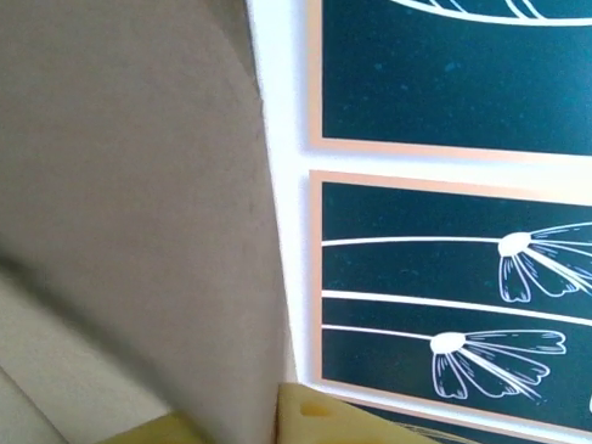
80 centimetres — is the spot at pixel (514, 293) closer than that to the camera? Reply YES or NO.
YES
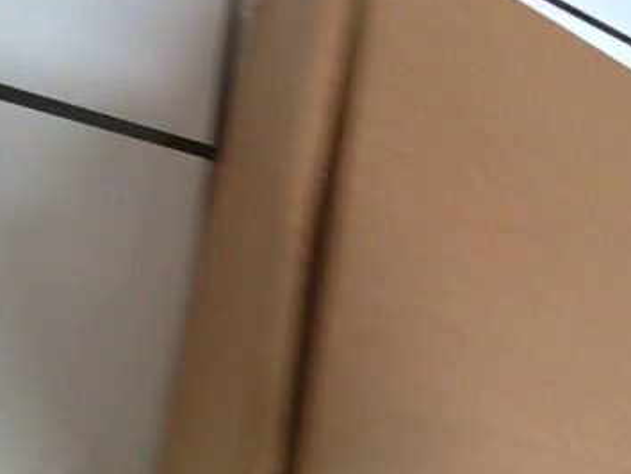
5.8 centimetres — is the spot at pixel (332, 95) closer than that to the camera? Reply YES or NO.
NO
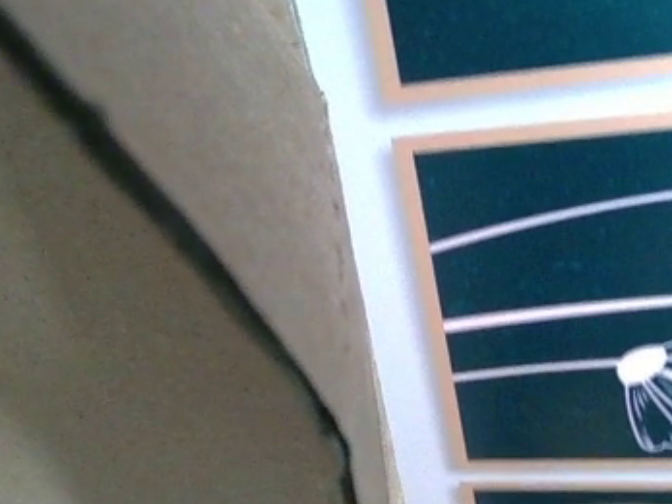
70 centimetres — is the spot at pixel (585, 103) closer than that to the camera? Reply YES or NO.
YES
